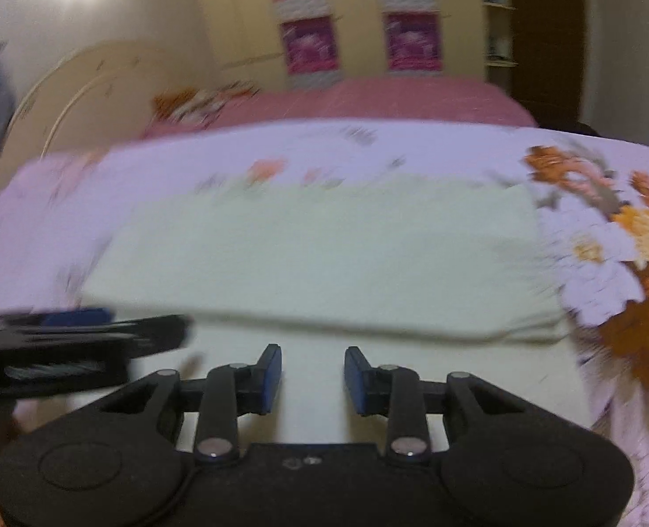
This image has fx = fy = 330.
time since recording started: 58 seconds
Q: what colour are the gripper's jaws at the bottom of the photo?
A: mostly black
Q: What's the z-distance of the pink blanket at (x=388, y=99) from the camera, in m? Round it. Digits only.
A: 1.35
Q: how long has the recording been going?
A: 58 seconds
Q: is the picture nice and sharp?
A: not really, it's a bit soft and grainy, especially in the background.
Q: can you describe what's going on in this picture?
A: a black two-jawed gripper is held open over a pale folded cloth lying on a floral-patterned surface. another dark gripper-like tool pokes in from the left. behind them there's a bed with a pink cover and a curved headboard, with cupboards along the back wall.
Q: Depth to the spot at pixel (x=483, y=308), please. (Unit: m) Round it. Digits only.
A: 0.17
